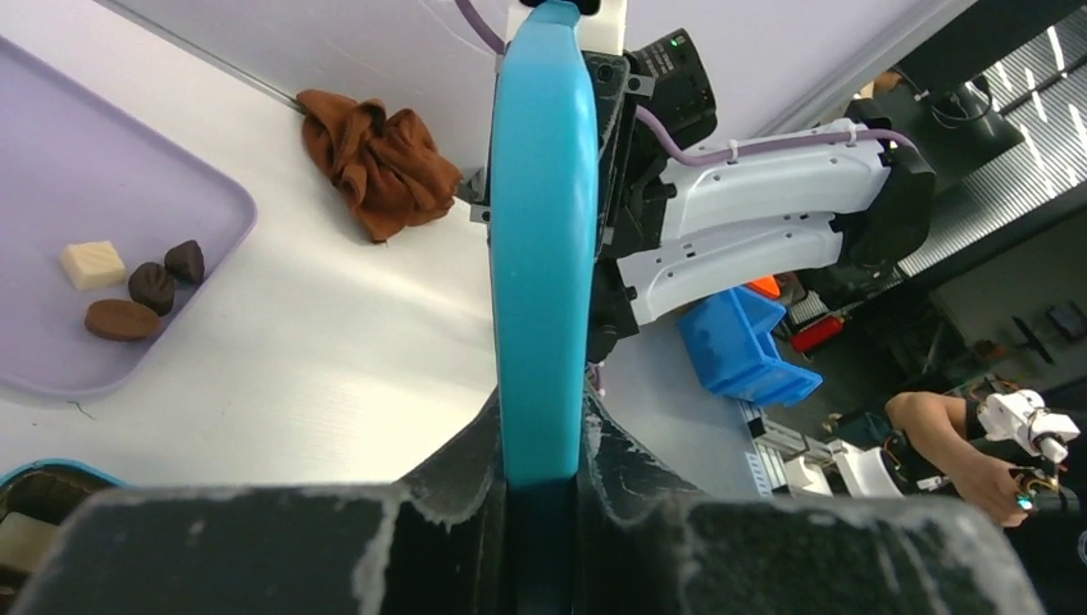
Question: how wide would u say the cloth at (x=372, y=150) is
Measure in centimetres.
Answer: Something like 16.0 centimetres.

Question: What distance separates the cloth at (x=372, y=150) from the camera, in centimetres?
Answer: Maybe 55.0 centimetres.

